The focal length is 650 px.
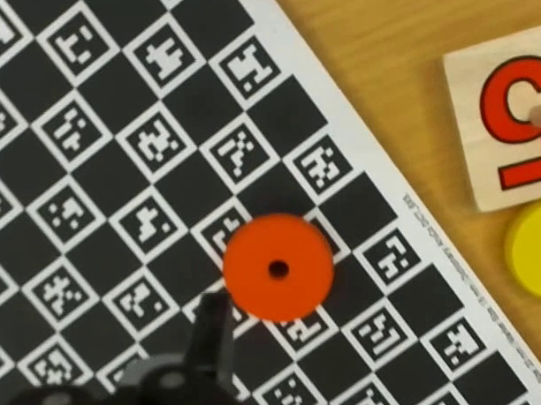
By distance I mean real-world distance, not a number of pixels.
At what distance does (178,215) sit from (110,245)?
0.086 feet

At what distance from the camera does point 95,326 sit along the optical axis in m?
0.230

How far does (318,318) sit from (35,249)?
10.2 cm

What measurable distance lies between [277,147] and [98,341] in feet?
0.308

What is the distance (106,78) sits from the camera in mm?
217

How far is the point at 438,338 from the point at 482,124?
76mm

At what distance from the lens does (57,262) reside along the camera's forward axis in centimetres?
22.7

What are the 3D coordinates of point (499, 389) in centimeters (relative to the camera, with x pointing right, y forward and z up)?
(8.2, 22.9, -6.7)

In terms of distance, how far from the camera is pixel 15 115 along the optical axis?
0.722 feet

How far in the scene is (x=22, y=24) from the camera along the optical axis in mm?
216

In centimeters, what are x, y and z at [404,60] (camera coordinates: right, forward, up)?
(4.5, 21.8, 4.7)

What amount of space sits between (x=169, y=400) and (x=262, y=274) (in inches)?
4.25

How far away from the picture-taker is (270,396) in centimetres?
23.2

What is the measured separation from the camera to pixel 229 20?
0.700 feet

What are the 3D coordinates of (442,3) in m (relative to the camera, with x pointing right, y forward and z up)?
(0.056, 0.213, 0.065)

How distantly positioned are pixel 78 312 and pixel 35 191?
0.147 feet

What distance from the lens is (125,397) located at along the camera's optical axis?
11.6 centimetres

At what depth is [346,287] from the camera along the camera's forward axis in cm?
22.5
